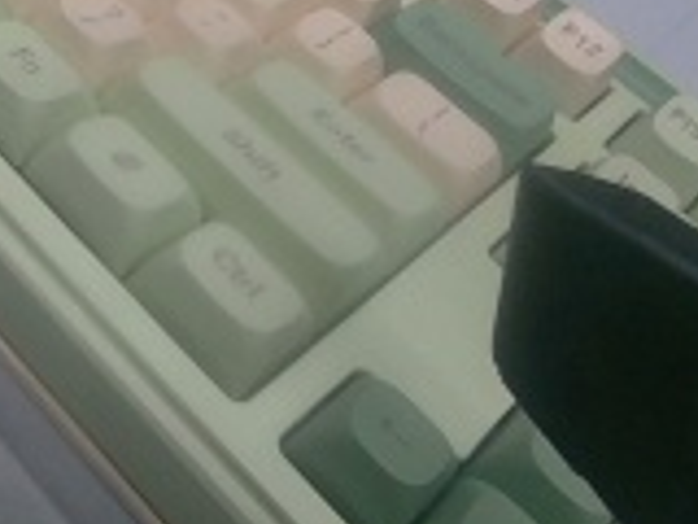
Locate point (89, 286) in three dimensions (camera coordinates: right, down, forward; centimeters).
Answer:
(-3.6, 0.4, 12.7)

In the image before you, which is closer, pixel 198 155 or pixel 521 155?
pixel 198 155

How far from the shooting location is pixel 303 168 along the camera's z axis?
0.508ft

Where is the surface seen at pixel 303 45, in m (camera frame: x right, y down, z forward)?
(-0.008, -0.039, 0.169)

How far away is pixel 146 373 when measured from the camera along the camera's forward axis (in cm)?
12.5

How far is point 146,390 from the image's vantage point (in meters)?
0.12

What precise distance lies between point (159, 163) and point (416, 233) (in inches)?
1.73

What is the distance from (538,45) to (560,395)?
0.377 feet

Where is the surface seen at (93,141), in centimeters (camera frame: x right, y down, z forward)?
(-3.7, -1.7, 13.2)

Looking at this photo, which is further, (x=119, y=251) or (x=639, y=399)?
(x=119, y=251)

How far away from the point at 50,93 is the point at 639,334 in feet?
0.29

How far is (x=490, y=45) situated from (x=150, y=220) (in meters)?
0.09

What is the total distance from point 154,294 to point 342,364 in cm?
2.9

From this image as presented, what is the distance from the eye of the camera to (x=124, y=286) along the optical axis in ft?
0.43

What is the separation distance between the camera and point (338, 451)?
12.5cm

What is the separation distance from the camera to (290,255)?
140 mm

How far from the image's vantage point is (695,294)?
0.08 metres

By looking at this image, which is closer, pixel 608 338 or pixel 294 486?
pixel 608 338

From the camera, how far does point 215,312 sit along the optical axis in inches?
4.98

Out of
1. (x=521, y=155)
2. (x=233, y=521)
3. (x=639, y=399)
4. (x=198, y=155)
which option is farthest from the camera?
(x=521, y=155)

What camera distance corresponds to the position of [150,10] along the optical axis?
15.9 centimetres

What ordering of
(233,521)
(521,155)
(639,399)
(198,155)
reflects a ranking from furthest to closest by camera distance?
(521,155) → (198,155) → (233,521) → (639,399)

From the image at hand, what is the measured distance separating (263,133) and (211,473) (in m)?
0.06
